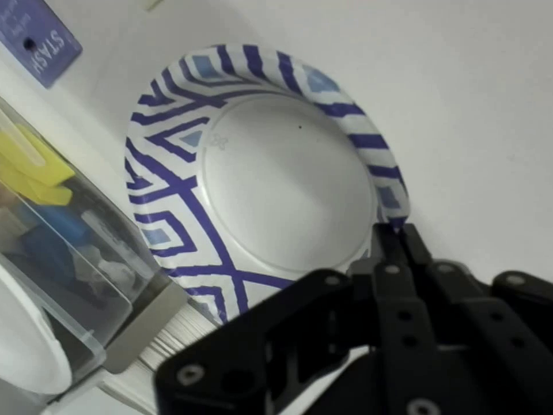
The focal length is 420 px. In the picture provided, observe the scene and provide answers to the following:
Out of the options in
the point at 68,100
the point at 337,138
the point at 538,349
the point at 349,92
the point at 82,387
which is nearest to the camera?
the point at 538,349

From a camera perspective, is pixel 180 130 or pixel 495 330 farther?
pixel 180 130

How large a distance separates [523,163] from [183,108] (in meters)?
0.187

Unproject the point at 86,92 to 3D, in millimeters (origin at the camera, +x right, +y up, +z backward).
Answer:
(-153, 93, -358)

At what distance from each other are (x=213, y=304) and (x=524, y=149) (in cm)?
19.1

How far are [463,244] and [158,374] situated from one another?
239mm

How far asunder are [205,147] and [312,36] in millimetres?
96

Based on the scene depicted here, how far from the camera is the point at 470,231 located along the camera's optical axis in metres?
0.268

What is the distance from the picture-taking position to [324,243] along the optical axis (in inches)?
8.50

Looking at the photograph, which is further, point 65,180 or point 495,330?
point 65,180

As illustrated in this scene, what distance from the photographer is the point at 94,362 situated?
0.321m

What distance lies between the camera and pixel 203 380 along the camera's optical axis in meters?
0.085

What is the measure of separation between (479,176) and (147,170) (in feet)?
0.617

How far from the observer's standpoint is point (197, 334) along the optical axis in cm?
38.6

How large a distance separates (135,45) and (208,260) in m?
0.178

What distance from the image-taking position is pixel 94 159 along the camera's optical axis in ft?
1.314

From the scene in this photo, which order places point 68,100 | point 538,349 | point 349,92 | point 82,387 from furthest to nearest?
point 68,100
point 82,387
point 349,92
point 538,349

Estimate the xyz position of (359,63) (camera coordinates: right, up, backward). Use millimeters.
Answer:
(49, 84, -244)

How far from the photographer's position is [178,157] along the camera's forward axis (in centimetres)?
21.6

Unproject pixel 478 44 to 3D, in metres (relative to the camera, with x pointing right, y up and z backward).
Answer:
(0.105, 0.085, -0.211)

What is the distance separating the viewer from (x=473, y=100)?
22.6 cm

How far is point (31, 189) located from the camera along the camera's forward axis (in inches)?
15.46

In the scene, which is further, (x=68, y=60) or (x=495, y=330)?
(x=68, y=60)
